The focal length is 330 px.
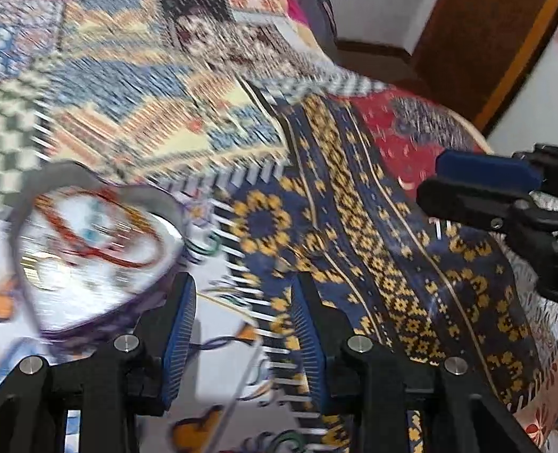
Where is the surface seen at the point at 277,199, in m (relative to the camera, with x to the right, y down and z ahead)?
(-0.001, -0.018, 0.221)

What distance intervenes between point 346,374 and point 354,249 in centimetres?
16.6

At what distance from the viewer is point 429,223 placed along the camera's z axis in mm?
239

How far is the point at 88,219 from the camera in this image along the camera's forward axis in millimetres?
155

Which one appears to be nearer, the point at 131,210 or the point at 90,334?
the point at 90,334

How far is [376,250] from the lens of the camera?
0.779ft

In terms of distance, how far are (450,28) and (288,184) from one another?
2059mm

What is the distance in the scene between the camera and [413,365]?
0.079m

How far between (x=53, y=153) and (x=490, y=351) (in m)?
0.330

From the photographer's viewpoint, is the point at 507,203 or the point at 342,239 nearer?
the point at 507,203

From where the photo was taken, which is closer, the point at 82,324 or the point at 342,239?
the point at 82,324

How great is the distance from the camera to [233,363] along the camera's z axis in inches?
6.25

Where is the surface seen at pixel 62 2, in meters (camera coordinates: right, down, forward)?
(-0.364, -0.382, 0.368)

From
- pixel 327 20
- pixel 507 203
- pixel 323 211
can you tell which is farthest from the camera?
pixel 327 20

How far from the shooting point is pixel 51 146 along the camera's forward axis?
17.9cm

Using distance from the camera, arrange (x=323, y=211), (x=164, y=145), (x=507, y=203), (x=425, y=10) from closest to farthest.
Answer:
(x=507, y=203) < (x=164, y=145) < (x=323, y=211) < (x=425, y=10)

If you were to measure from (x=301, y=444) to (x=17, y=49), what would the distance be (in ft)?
1.883

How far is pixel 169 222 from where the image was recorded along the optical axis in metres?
0.171

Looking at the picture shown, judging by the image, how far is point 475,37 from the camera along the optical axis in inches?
55.33

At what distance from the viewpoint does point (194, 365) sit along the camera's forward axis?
0.497ft

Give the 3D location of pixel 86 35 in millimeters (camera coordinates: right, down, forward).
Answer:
(-286, -288, 369)

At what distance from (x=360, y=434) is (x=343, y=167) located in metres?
0.222
